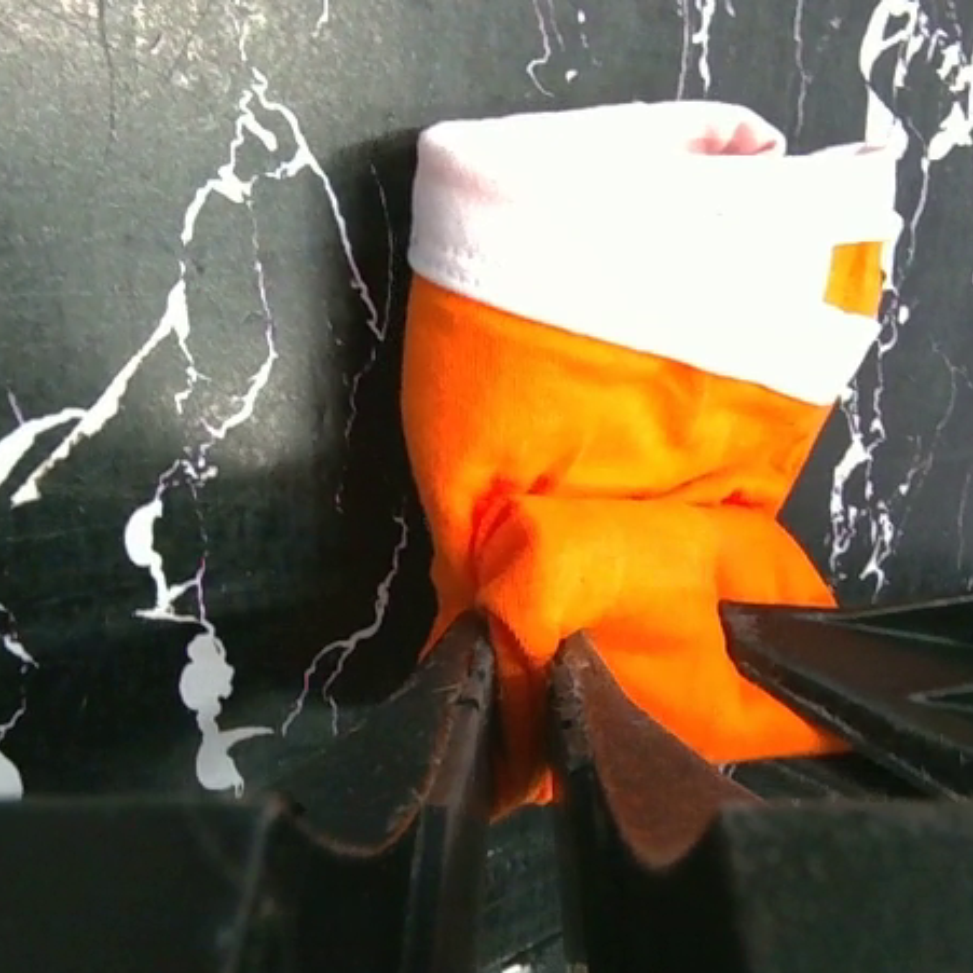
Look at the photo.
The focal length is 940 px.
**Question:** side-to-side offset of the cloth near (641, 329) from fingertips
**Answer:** right: 1.9 centimeters

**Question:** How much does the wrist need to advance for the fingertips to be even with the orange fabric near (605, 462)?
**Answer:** 2.2 centimeters

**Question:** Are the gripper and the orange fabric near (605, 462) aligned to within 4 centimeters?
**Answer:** yes

